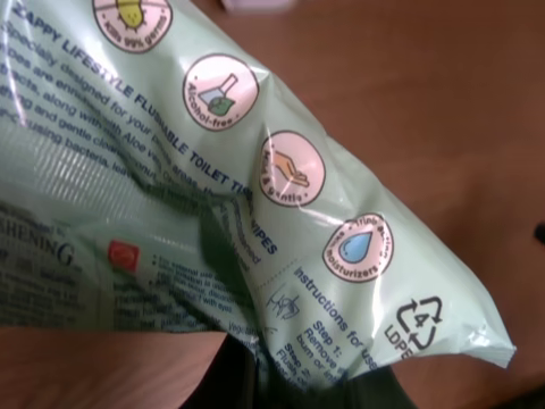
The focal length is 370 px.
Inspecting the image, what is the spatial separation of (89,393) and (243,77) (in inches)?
16.25

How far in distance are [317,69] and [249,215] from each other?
45.4 cm

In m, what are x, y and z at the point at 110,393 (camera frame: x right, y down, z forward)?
(-0.166, 0.194, 0.384)

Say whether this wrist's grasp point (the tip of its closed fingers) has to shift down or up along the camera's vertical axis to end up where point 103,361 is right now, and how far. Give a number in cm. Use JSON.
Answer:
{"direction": "down", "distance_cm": 12.8}

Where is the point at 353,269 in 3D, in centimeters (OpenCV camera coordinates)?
(1.6, 1.3, 7.0)

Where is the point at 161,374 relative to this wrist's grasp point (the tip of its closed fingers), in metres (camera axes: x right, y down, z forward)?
(-0.122, 0.148, 0.304)

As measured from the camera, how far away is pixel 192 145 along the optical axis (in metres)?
0.079

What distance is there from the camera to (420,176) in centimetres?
52.1

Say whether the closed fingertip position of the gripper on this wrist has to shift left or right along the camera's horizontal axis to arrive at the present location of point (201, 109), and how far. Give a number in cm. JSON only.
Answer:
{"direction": "left", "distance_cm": 1.8}

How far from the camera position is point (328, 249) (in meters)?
0.072

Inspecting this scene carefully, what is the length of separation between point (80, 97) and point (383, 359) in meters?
0.084

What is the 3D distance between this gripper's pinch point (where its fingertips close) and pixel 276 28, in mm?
464

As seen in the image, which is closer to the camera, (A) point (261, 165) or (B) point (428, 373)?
(A) point (261, 165)

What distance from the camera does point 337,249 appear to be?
0.235 feet

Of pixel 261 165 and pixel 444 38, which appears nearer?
pixel 261 165

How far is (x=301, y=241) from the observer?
73 millimetres

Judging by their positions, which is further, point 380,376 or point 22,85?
point 22,85

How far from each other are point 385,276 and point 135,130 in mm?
61

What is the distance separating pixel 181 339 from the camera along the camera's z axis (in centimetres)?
40.8

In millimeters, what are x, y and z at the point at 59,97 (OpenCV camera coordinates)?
(-47, -24, 84)

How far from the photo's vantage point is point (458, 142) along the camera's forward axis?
54.7 cm

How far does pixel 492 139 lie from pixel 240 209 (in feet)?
2.014

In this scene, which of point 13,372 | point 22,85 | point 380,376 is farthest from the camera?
point 13,372

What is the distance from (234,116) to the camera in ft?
0.254

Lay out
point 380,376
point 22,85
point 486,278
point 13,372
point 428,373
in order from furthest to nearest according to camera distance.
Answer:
1. point 486,278
2. point 428,373
3. point 13,372
4. point 22,85
5. point 380,376

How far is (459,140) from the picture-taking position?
0.549 m

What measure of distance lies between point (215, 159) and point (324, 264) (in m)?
0.032
